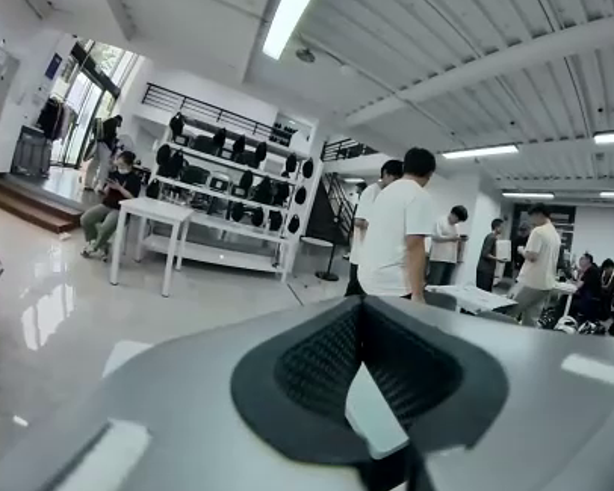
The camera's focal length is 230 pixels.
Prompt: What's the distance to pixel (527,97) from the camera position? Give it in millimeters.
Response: The camera is 1417 millimeters from pixel (527,97).

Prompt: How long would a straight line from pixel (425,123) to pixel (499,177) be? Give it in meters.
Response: My estimate is 2.832 meters.

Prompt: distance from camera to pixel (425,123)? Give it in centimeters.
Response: 295.0 centimeters, roughly.

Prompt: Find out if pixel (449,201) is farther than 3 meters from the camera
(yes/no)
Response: yes

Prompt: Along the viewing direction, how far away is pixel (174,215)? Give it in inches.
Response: 85.3 inches, roughly.

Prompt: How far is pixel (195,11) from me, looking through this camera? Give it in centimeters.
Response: 168.0 centimeters.

